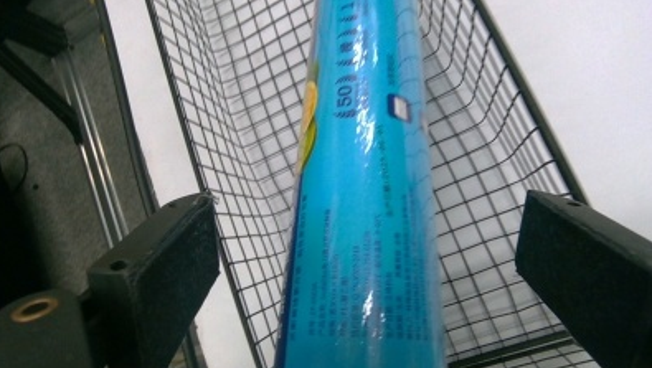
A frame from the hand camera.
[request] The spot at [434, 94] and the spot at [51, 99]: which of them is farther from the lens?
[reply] spot at [51, 99]
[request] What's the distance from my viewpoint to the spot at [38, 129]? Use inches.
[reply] 48.9
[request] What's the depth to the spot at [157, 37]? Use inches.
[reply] 7.7
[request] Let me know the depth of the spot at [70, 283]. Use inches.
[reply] 44.6
